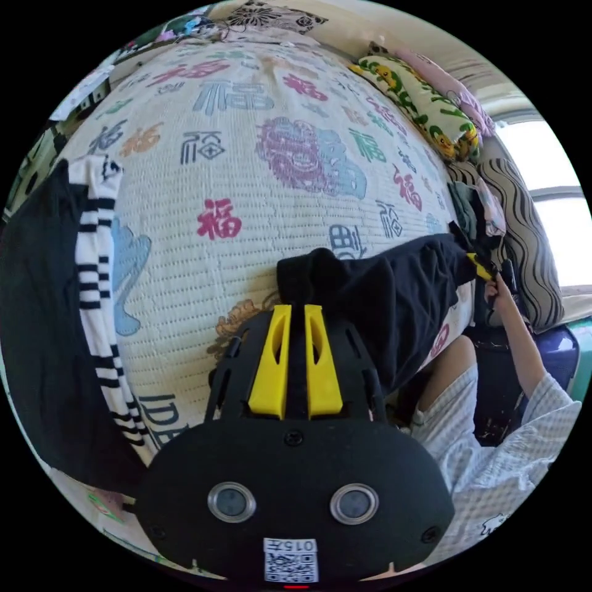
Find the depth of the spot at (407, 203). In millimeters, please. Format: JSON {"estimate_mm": 293}
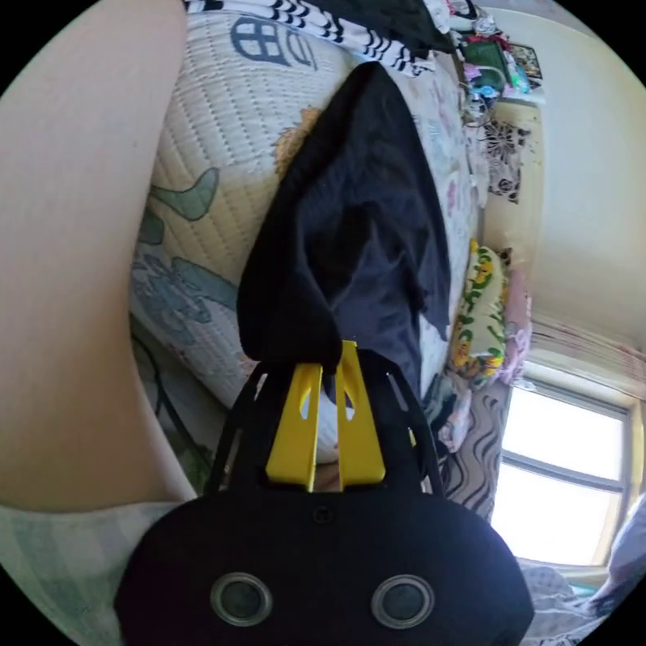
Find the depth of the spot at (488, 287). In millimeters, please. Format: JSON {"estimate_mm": 1188}
